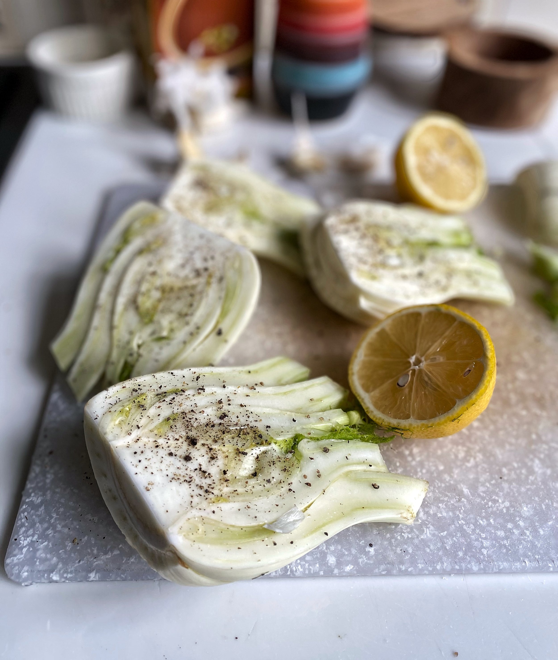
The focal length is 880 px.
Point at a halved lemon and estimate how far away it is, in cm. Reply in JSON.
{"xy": [424, 371], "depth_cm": 38.8}
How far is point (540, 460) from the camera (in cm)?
40.2
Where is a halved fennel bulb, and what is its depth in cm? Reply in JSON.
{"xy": [237, 468], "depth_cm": 36.3}
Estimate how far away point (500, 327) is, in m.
0.45
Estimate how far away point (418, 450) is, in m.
0.40
